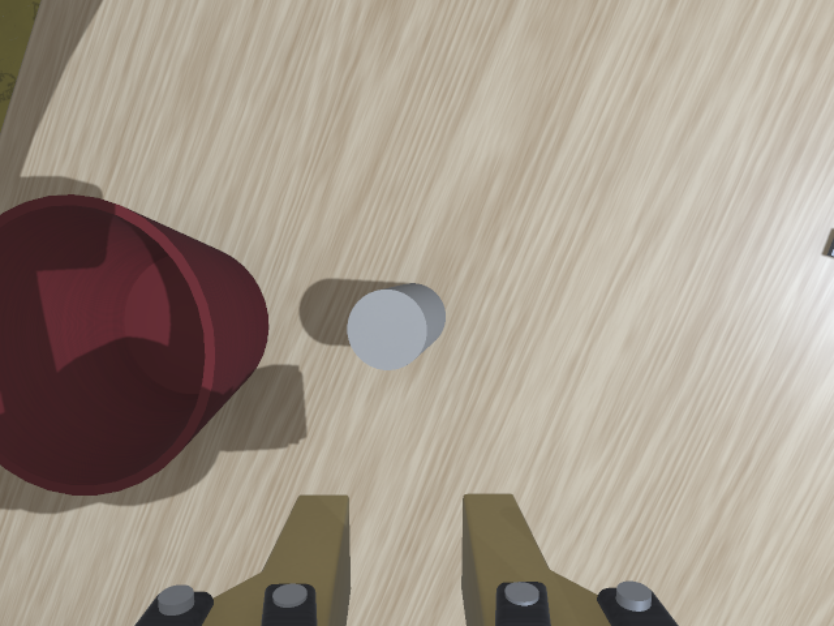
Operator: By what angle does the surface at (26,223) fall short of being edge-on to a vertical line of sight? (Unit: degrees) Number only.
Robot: 10
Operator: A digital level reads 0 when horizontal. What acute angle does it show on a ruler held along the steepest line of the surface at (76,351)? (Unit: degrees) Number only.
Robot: 79
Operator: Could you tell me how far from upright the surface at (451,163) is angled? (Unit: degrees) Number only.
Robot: 90
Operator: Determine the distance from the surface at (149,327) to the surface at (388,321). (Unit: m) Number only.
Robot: 0.113
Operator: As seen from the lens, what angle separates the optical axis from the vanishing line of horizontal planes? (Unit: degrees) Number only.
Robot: 80
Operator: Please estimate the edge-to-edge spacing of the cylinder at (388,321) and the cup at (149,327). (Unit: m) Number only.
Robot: 0.035
